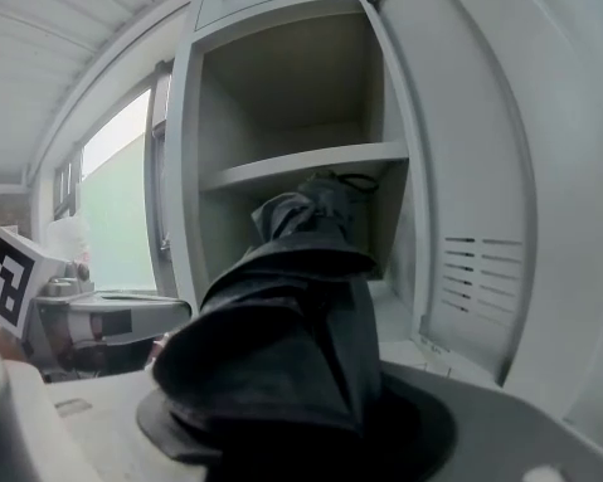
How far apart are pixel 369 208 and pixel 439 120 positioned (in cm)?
37.4

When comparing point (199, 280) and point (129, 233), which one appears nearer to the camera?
point (199, 280)

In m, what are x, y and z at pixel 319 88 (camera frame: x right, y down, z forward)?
(0.040, -0.334, 0.361)

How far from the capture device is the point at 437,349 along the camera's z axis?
0.429ft

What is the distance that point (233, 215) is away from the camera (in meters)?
0.306

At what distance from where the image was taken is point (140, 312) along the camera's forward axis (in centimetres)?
11.4

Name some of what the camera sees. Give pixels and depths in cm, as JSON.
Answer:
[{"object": "shelf", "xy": [307, 168], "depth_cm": 23.2}]

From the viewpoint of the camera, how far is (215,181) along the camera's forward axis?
0.246 meters

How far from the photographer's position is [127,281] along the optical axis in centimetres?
119.0

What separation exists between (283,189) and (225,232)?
0.129 metres

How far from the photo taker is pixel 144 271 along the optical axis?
112.8cm

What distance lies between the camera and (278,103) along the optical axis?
400 mm

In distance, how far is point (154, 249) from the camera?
104.8cm

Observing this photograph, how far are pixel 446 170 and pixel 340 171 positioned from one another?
0.517ft

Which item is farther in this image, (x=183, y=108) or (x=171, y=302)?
(x=183, y=108)

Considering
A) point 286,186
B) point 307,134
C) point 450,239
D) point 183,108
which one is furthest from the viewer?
point 307,134

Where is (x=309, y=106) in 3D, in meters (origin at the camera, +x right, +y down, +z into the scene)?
(0.021, -0.335, 0.426)
